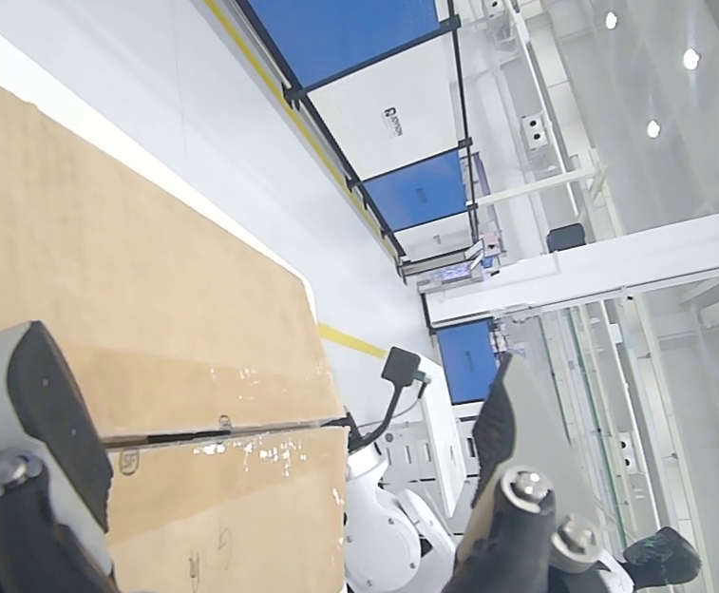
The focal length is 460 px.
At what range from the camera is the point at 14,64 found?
0.322m

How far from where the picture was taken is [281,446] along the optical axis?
0.239 metres

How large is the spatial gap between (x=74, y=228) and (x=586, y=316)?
7155mm

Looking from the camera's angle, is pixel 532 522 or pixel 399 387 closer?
pixel 532 522

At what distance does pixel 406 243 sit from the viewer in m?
5.739

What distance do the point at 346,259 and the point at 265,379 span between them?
349.4 cm

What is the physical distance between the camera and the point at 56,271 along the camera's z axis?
0.415 ft

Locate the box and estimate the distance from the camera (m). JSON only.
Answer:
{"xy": [39, 213], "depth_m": 0.127}

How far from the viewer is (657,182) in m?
5.956

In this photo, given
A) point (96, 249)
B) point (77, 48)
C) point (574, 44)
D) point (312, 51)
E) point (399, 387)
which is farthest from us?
point (574, 44)

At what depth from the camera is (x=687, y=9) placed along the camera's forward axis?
5.243m

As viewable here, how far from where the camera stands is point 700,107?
544.8 cm

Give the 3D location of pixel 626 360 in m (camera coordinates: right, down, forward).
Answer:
(3.397, 0.842, 6.347)

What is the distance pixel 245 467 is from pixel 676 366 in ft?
23.495

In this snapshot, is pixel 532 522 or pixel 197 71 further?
pixel 197 71

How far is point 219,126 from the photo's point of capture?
2118 millimetres

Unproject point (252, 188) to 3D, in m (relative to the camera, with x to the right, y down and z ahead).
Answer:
(-0.547, -0.557, 2.326)

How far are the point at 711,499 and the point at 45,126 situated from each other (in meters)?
7.381
